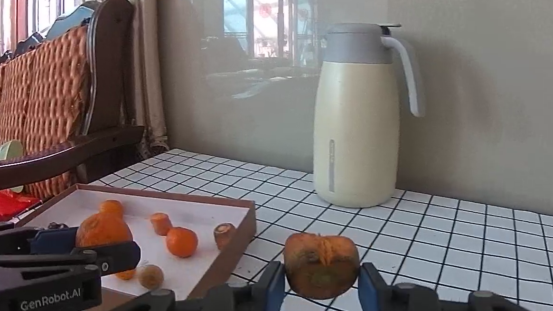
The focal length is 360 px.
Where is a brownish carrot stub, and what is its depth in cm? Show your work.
Position in the image: (321, 266)
Endpoints: (321, 235), (321, 298)
Apparent size = 298 − 235 = 63 px
True size ≈ 2.6 cm
Depth = focal length × true size / apparent size = 360 × 2.6 / 63 = 14.9 cm
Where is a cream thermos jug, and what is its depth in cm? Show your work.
Position in the image: (358, 92)
Endpoints: (361, 206), (377, 24)
Apparent size = √((377 − 361)² + (206 − 24)²) = 183 px
True size ≈ 26.7 cm
Depth = focal length × true size / apparent size = 360 × 26.7 / 183 = 52.5 cm
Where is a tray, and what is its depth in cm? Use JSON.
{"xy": [73, 201], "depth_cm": 48.0}
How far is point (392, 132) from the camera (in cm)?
51.1
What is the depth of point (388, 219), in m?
0.509
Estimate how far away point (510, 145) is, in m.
0.524
